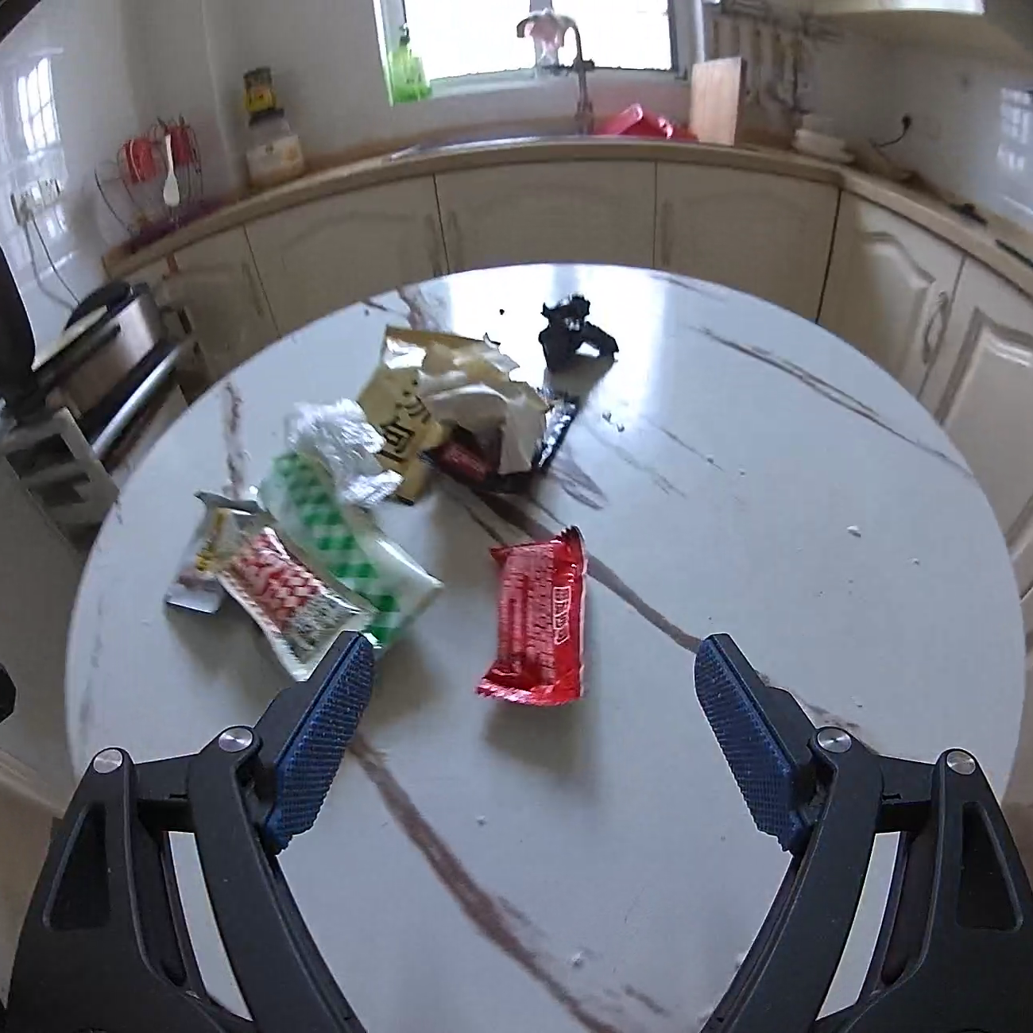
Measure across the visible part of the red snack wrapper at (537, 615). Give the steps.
Physical size ~ 2.9 cm
Endpoints: (497, 614), (583, 618)
Size in the image = sqrt((583 - 497)**2 + (618 - 614)**2) = 86 px
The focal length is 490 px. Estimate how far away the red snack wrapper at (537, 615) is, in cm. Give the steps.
Depth = focal length * physical size / size in the image = 490 * 2.9 / 86 = 16.5 cm
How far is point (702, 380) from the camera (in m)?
0.28
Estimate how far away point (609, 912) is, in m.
0.11
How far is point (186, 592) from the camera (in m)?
0.20
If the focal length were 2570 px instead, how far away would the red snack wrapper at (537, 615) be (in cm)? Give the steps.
Depth = focal length * physical size / size in the image = 2570 * 2.9 / 86 = 86.7 cm
